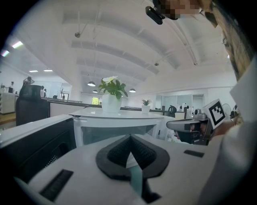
Input: From where this photo was taken, how far away is the microwave near (x=116, y=124)?
Output: 0.6 ft
Input: Which is further off, the spot at pixel (x=77, y=69) or the spot at pixel (x=108, y=107)?
Output: the spot at pixel (x=77, y=69)
Input: Depth comparison between the spot at pixel (x=81, y=125) and the spot at pixel (x=125, y=63): which is farther?
Output: the spot at pixel (x=125, y=63)
Input: What's the distance between the microwave near (x=116, y=124) and the spot at pixel (x=77, y=69)?
Output: 17.2 ft
Input: distance camera the spot at pixel (x=165, y=112)
Output: 3.7 ft
Input: What depth does the camera see the spot at pixel (x=161, y=98) at?
Output: 14.8 ft
Input: I'd like the distance from the camera to the spot at pixel (x=106, y=68).
Output: 11.8 ft
